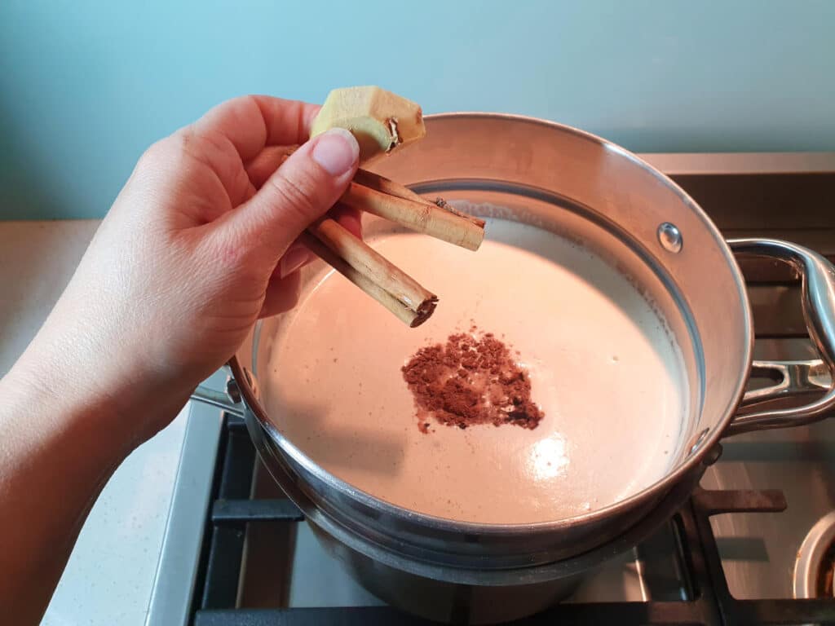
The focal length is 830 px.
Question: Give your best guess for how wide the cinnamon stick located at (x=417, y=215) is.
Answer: 0.011 m

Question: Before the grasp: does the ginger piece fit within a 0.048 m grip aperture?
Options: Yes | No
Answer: Yes

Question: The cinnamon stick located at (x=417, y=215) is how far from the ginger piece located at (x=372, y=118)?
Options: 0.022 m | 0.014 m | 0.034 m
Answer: 0.034 m

